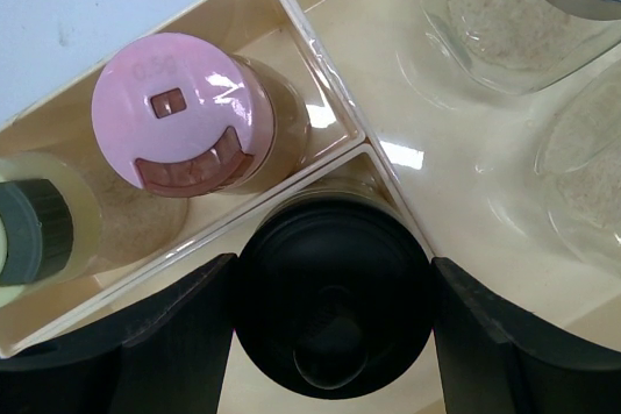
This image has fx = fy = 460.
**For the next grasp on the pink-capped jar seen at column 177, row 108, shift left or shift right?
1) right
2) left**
2) left

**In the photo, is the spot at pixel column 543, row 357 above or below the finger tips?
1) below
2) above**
1) below

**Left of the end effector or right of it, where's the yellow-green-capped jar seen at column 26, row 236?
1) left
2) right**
1) left

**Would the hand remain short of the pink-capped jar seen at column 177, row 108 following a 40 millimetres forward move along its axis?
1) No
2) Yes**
1) No

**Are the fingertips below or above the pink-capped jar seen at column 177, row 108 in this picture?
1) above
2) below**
2) below

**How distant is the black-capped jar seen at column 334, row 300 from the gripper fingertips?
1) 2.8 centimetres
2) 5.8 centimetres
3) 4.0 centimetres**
3) 4.0 centimetres

